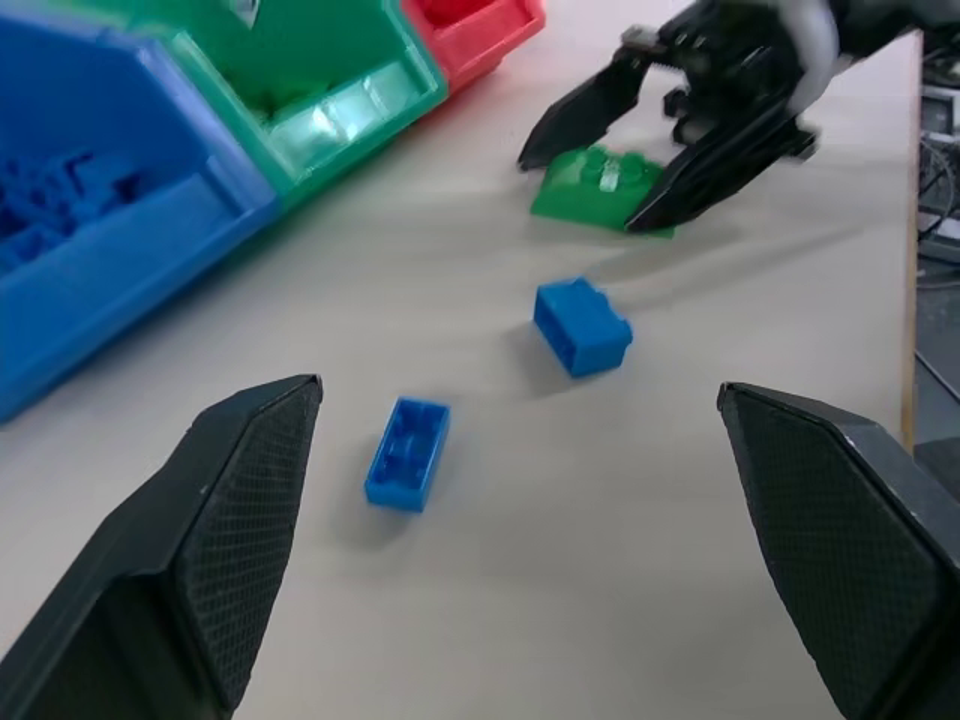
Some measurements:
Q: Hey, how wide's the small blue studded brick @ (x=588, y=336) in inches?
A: 1.0 in
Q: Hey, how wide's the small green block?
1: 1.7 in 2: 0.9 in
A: 1: 1.7 in
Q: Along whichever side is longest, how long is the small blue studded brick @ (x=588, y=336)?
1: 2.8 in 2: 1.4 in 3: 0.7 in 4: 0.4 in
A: 2: 1.4 in
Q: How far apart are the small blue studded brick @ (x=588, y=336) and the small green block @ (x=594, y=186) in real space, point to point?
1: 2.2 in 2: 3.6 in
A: 2: 3.6 in
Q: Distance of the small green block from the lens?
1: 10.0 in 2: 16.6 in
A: 1: 10.0 in
